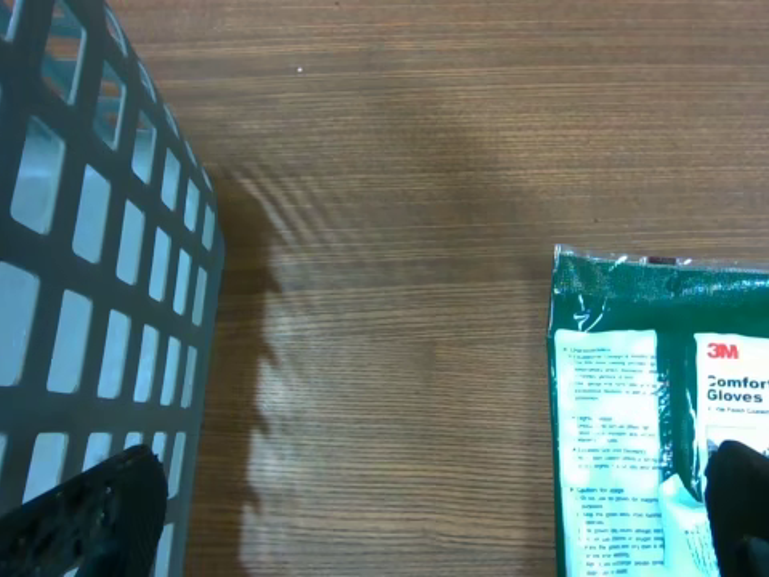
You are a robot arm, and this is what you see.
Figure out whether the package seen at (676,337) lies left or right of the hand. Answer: right
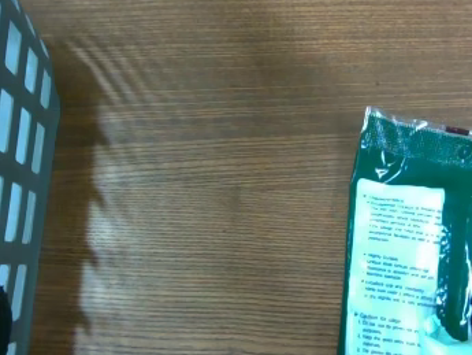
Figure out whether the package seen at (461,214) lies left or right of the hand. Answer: right
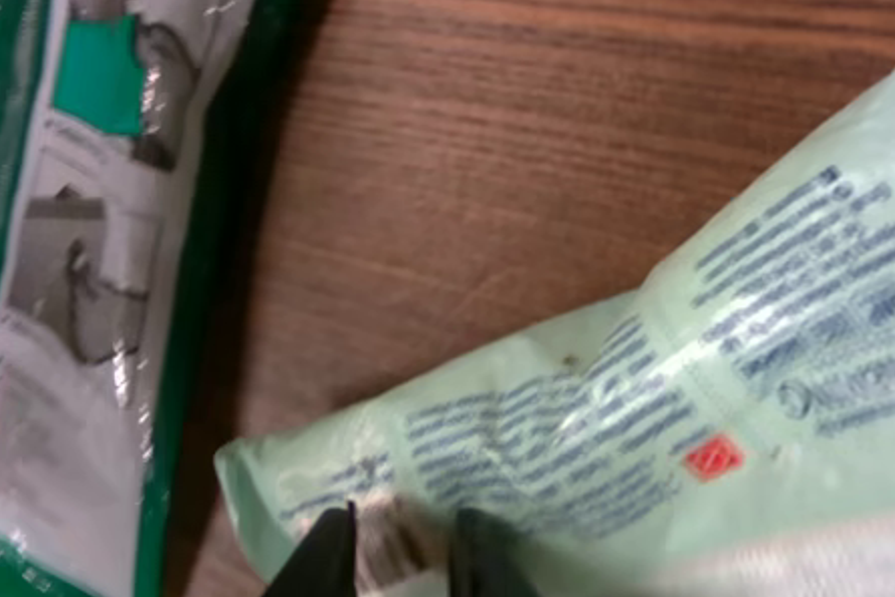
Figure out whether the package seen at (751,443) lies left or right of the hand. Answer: right
